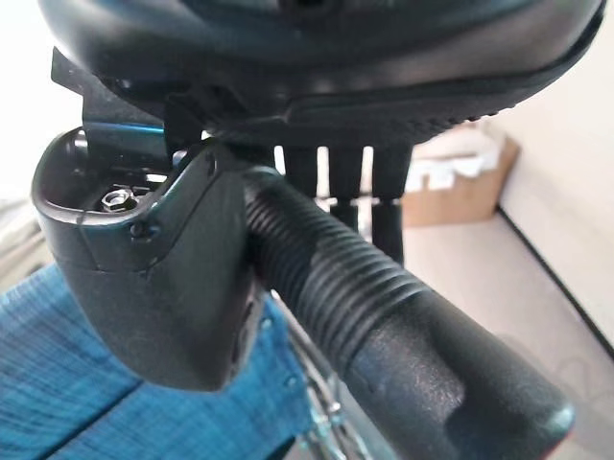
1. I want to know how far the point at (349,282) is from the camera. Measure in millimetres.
It's roughly 69 millimetres from the lens.
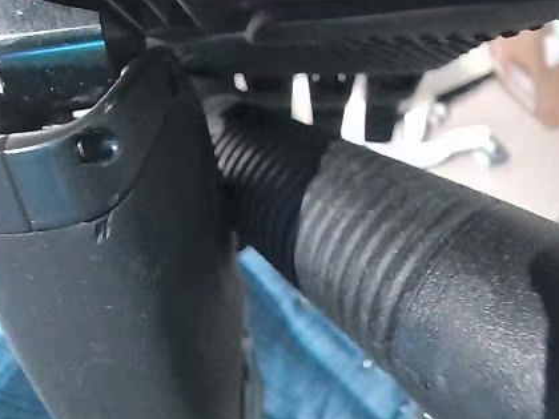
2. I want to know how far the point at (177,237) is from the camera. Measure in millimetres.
It's roughly 69 millimetres from the lens.
